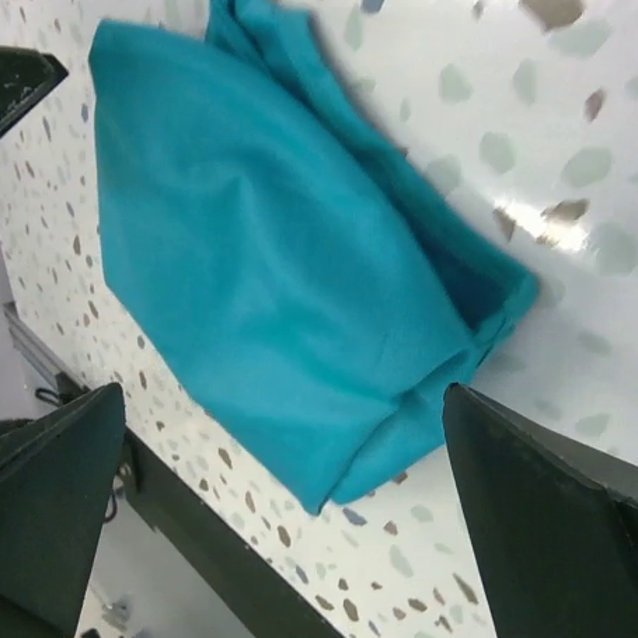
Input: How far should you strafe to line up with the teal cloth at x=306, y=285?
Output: Right 0.9 cm.
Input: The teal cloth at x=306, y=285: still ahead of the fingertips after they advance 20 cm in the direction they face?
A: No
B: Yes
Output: A: No
